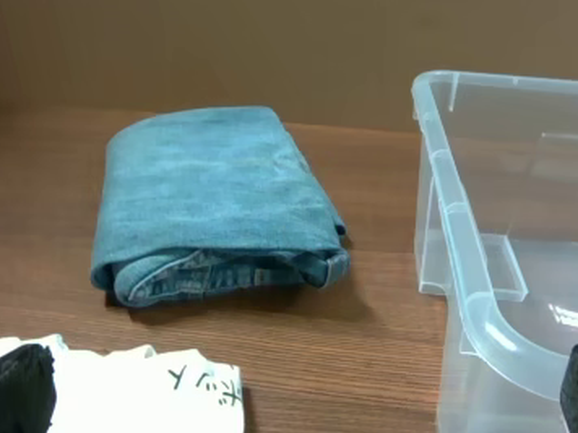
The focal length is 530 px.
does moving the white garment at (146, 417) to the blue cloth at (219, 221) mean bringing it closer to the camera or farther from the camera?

farther

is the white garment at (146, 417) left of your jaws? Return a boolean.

true

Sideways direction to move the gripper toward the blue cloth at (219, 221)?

left

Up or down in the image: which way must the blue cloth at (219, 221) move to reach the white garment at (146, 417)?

down

